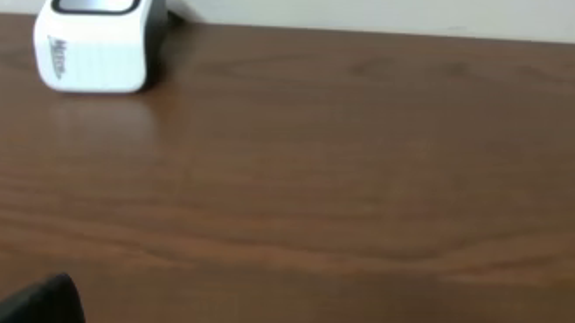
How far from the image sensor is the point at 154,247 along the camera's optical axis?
0.346 meters

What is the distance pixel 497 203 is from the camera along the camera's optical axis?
0.366 metres

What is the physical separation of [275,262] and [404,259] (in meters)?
0.074

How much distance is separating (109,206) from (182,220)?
50 millimetres

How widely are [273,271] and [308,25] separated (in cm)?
34.3

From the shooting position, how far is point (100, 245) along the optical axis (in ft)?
1.145

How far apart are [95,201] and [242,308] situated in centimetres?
13.2

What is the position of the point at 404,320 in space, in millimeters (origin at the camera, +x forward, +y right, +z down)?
(295, 61, 82)

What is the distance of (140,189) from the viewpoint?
39.0 centimetres

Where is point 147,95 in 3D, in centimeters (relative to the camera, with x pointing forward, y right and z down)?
(48.9, -11.5, -5.6)

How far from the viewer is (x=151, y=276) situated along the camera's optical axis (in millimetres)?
327

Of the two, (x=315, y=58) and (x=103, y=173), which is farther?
(x=315, y=58)

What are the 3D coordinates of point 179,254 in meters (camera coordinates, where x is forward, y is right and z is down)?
(0.341, -0.061, 0.052)

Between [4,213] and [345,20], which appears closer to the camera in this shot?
[4,213]

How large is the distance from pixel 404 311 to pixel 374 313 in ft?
0.052

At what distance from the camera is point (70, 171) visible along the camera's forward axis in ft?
1.332

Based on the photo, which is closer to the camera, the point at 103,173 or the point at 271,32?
the point at 103,173

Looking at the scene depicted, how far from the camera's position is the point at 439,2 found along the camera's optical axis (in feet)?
1.855

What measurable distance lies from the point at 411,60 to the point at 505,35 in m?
0.125

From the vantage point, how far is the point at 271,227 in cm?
35.6

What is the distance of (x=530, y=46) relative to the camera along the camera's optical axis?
1.846 feet

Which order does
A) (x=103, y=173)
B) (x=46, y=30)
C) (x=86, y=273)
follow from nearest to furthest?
(x=86, y=273) → (x=103, y=173) → (x=46, y=30)

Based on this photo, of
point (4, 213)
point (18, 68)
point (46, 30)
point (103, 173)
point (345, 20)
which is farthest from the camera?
point (345, 20)
